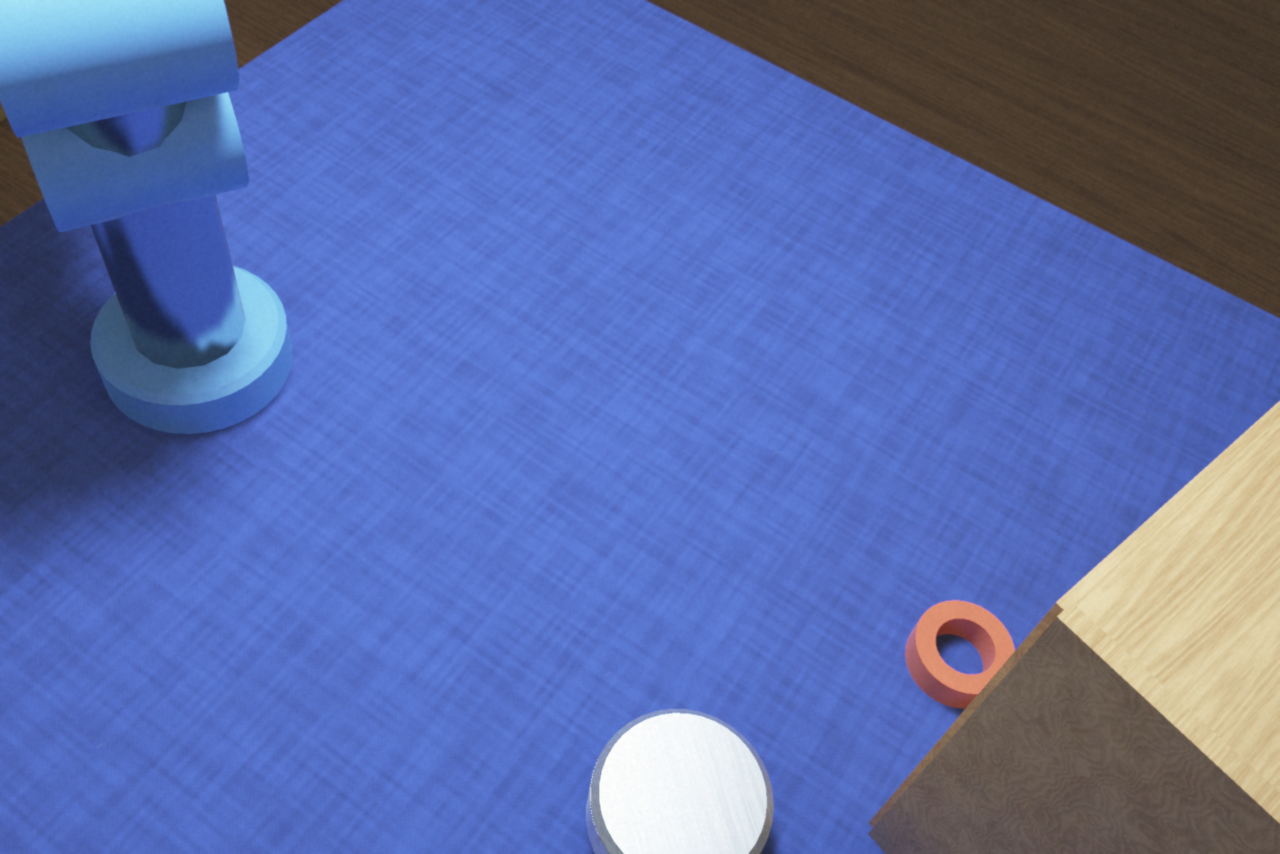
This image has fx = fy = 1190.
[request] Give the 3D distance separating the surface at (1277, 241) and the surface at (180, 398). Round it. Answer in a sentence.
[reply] The estimated distance from the surface at (180, 398) to the surface at (1277, 241) is 78 inches.
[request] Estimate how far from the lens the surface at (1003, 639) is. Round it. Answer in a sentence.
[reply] Looking through the camera, the surface at (1003, 639) is about 25 inches away.
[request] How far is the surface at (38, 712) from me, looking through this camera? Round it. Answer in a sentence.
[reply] Seen from the camera, the surface at (38, 712) lies at a depth of 22 inches.
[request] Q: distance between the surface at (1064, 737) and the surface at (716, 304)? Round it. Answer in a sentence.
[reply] The surface at (1064, 737) and the surface at (716, 304) are 16 inches apart.
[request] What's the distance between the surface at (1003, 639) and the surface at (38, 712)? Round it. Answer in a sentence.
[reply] The estimated distance from the surface at (38, 712) to the surface at (1003, 639) is 19 inches.
